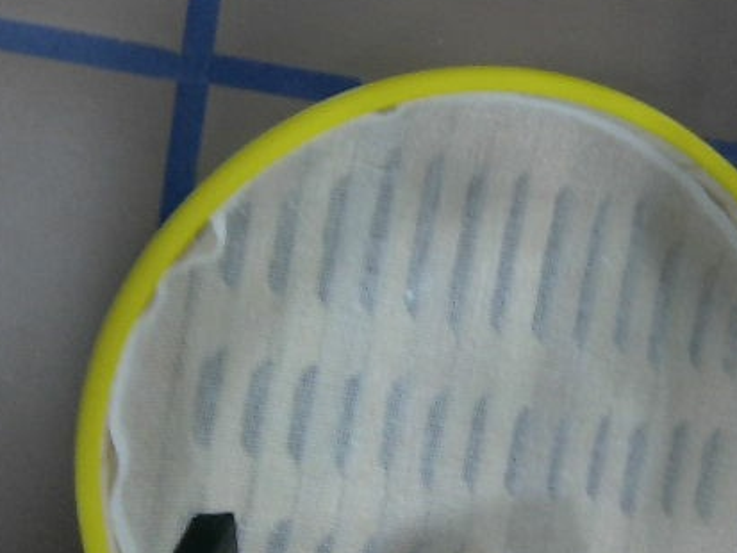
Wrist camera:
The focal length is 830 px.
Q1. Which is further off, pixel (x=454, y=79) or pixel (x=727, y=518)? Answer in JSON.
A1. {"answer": "pixel (x=727, y=518)"}

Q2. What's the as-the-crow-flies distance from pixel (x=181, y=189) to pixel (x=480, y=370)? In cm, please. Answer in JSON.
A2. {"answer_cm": 11.4}

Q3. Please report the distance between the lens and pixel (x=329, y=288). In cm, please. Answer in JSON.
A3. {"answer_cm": 25.8}

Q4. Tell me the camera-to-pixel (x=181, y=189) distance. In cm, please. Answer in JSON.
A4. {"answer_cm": 27.5}

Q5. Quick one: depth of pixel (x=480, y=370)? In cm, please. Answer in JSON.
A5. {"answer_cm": 26.7}

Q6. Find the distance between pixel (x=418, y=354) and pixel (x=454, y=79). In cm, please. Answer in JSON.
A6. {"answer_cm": 8.9}

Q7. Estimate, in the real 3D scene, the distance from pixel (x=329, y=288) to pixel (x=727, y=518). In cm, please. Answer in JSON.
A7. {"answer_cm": 15.6}

